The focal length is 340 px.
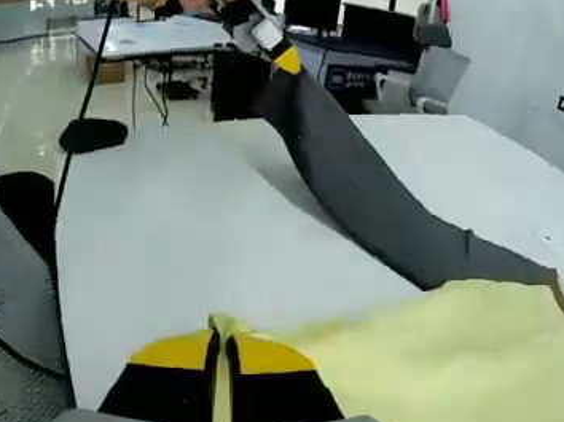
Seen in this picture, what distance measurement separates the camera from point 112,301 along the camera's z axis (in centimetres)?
21.9

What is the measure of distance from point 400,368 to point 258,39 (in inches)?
11.88

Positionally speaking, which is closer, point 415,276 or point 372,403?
point 372,403

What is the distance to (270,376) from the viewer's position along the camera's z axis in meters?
0.084

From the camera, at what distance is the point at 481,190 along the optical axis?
0.507 m

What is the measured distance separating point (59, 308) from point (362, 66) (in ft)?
7.784

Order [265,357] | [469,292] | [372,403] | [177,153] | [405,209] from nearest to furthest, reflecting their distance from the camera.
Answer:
[265,357]
[372,403]
[469,292]
[405,209]
[177,153]

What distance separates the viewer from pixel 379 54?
231.3 centimetres

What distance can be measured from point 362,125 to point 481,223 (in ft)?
1.121

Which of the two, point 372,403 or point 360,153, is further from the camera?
point 360,153

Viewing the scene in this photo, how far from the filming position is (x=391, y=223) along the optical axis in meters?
0.346

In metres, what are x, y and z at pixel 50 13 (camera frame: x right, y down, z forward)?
(-3.871, -3.429, 4.026)

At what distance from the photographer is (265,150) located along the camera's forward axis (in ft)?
1.575

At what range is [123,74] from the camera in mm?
3456

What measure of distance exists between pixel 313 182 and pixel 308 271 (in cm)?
11.2

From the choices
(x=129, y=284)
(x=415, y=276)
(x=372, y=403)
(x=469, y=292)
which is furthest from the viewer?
(x=415, y=276)

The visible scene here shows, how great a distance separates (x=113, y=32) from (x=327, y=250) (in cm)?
60.8

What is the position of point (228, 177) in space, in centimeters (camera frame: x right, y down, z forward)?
(-6.4, -4.0, 39.8)

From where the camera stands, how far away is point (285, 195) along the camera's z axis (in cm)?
38.5

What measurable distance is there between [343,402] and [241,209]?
0.219m

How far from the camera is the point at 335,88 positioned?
2.182 meters

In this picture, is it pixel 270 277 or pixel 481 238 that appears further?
pixel 481 238

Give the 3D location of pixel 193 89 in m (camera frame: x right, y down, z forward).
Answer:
(-0.902, -1.273, 3.279)
